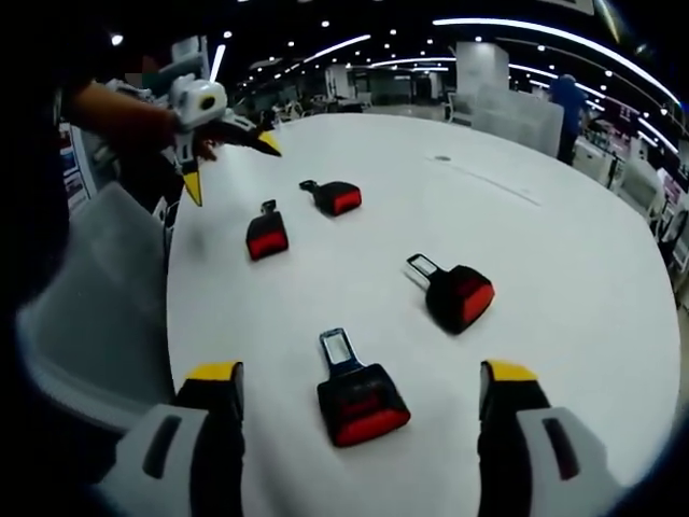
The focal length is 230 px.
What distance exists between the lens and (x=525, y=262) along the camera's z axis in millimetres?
207

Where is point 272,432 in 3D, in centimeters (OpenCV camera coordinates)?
(-5.6, 11.9, 11.9)

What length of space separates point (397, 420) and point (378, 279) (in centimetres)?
13.3

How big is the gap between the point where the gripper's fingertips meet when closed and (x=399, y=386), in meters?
0.041

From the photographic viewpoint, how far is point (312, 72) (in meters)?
4.523

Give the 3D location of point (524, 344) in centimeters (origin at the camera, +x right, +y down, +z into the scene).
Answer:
(14.5, 6.8, 14.2)

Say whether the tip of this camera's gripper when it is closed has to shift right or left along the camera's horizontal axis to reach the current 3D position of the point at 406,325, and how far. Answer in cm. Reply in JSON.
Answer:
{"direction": "right", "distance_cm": 4.0}

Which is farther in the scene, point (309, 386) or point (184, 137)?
point (184, 137)

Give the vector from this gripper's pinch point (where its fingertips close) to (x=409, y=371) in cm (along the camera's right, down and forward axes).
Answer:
(3.7, 1.6, 2.2)

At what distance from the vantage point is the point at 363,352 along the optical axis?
0.163 m

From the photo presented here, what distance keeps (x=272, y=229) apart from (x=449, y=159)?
437 mm

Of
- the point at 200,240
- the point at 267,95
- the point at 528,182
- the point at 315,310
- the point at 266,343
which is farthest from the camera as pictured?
the point at 267,95

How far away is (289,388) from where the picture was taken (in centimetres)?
14.6

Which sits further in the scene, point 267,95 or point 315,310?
point 267,95

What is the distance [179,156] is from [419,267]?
0.338 meters

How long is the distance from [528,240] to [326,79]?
22.021 ft

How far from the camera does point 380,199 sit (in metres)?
0.334

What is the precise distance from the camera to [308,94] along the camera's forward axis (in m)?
4.879

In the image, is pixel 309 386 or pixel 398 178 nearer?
pixel 309 386

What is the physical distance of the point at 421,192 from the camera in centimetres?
34.1

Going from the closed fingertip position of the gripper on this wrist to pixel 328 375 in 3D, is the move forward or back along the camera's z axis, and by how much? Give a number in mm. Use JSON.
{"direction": "forward", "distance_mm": 26}

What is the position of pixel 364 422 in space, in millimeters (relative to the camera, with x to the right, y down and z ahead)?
(7, 90, 105)

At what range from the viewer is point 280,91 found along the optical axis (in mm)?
4767

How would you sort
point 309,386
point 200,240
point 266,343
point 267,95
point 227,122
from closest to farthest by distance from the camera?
point 309,386, point 266,343, point 227,122, point 200,240, point 267,95

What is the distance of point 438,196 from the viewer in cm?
32.8

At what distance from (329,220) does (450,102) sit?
3.153m

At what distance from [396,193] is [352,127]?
0.715 m
